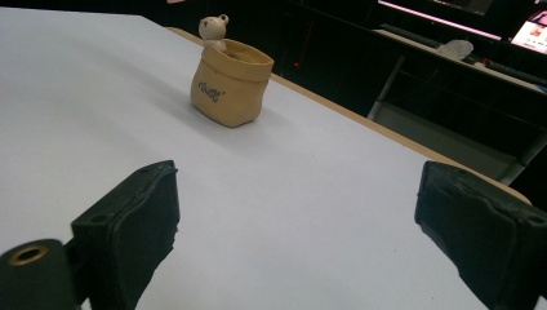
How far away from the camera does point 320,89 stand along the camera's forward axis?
184.0cm

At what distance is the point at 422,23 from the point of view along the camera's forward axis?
1387 mm

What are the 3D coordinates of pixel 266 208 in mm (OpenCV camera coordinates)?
(-5, 43, 226)

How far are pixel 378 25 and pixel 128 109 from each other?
1472mm

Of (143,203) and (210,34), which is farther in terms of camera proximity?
(210,34)

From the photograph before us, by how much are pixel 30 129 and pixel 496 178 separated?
6.260 feet

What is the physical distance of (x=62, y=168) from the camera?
20.1 centimetres

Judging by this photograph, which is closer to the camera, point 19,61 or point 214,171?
point 214,171

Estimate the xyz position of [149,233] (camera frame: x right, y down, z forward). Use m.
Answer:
(-0.032, 0.020, 0.072)

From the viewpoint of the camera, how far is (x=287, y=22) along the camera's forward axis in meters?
1.67

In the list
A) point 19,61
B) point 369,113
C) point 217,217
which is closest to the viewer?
point 217,217

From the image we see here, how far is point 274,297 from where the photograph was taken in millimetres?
166

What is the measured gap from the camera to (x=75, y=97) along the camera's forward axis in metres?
0.28

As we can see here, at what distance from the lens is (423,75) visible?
1537mm

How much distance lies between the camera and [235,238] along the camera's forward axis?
0.19m

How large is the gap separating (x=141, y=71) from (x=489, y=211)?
40.8 cm

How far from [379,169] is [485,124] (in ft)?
5.01

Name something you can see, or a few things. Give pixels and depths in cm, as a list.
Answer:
- cup (228,87): 29.1 cm
